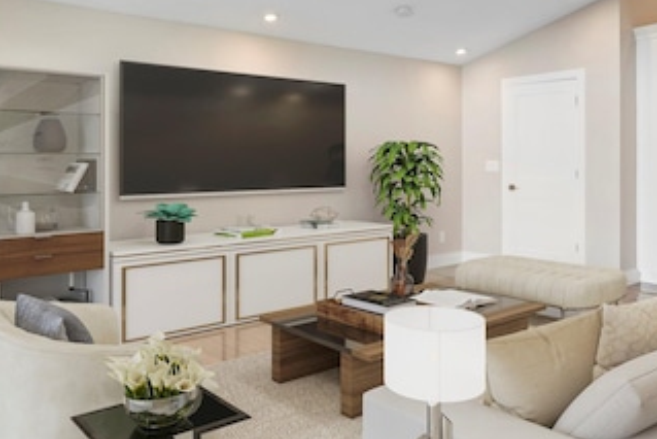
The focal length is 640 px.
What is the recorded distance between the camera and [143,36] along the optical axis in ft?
16.4

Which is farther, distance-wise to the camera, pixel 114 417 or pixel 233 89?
pixel 233 89

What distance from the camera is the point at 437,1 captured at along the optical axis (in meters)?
5.52

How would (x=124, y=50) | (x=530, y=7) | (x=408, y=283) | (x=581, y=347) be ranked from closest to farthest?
(x=581, y=347), (x=408, y=283), (x=124, y=50), (x=530, y=7)

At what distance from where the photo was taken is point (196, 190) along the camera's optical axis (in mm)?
5279

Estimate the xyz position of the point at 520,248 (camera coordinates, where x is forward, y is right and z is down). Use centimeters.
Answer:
(698, 210, 30)

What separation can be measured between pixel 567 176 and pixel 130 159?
4.27 metres

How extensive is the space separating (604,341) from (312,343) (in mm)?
2074

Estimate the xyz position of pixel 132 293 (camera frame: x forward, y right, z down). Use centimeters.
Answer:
(445, -131, 49)

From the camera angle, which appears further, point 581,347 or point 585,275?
point 585,275

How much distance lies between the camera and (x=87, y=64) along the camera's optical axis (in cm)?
475

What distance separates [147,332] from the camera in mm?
4528

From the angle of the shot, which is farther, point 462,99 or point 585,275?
point 462,99

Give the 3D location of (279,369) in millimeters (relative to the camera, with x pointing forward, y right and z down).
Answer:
(3714, -272, 838)

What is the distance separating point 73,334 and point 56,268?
5.89 feet

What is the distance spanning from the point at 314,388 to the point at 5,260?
2.01m

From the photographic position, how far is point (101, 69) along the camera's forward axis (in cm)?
480

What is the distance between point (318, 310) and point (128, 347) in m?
1.52

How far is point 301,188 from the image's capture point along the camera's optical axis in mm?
5999

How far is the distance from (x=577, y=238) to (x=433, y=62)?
244 cm

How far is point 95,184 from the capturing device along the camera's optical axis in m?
4.45

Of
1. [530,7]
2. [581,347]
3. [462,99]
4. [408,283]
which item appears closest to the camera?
[581,347]

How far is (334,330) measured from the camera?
141 inches
